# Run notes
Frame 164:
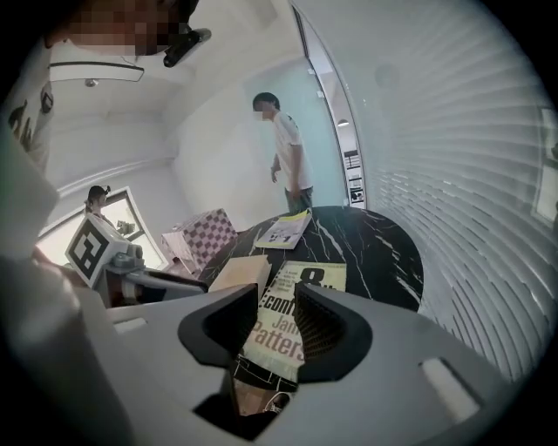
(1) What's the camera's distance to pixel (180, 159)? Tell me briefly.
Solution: About 2.18 m from the camera.
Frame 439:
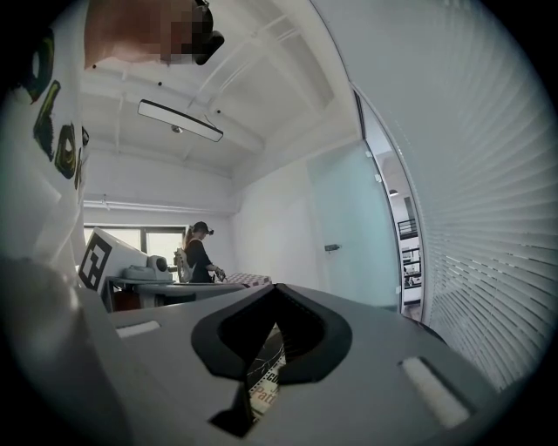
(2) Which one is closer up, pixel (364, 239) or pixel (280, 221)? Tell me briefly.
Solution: Pixel (364, 239).
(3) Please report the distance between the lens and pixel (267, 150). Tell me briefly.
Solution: I'd estimate 2.79 m.
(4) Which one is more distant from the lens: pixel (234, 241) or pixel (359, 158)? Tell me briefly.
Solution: Probably pixel (234, 241).
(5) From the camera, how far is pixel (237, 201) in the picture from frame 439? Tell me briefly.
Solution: Depth: 2.93 m.
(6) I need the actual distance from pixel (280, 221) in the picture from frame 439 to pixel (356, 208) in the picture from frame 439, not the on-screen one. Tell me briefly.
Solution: Close to 1.24 m.
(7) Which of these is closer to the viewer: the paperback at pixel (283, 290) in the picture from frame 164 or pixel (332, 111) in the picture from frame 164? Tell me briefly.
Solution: The paperback at pixel (283, 290) in the picture from frame 164 is the nearer one.
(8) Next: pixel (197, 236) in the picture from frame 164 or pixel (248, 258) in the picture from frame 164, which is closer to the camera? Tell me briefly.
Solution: Looks like pixel (248, 258) in the picture from frame 164.
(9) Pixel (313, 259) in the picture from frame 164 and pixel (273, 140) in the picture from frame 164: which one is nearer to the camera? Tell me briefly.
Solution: Pixel (313, 259) in the picture from frame 164, by the look of it.
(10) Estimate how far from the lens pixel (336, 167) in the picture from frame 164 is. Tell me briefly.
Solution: That's 1.59 m.
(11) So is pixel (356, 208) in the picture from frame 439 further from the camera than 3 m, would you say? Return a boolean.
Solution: false
